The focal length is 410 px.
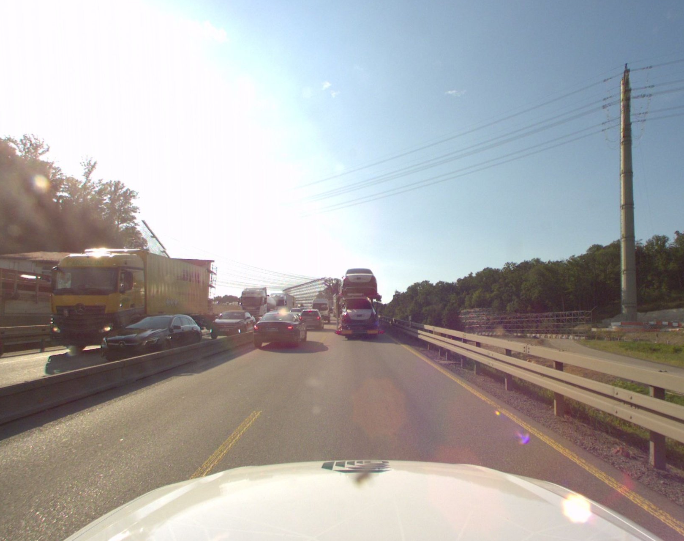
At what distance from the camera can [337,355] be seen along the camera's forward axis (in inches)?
544

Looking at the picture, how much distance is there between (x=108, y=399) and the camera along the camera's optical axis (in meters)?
7.14

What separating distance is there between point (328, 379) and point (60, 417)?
4.76 metres

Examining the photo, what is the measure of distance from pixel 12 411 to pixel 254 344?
10987 mm

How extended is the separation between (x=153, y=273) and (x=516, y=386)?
49.3ft

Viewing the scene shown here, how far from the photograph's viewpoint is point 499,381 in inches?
352

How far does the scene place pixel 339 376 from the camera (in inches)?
363

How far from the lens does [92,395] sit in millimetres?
7414

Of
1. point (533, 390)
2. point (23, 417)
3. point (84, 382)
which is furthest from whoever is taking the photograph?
point (533, 390)

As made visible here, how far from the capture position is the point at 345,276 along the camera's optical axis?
21.3 meters

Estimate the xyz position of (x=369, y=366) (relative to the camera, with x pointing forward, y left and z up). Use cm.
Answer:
(1094, -77, -257)

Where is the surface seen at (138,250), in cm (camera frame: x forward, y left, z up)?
(1693, 821, 75)

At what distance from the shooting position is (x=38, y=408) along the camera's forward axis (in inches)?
240

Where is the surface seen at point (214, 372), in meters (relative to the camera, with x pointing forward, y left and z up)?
(10.13, 3.16, -2.51)

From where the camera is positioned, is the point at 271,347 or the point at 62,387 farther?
the point at 271,347

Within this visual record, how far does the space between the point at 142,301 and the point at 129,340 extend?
5089 millimetres

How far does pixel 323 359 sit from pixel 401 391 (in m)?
5.41

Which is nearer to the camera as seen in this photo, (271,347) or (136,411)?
(136,411)

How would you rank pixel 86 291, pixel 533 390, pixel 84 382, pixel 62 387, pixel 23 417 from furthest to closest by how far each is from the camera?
pixel 86 291, pixel 533 390, pixel 84 382, pixel 62 387, pixel 23 417

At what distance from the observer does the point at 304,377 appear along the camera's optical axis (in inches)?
363

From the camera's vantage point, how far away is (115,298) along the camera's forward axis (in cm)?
1492

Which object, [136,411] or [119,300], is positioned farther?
[119,300]

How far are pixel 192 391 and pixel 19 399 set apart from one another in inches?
104
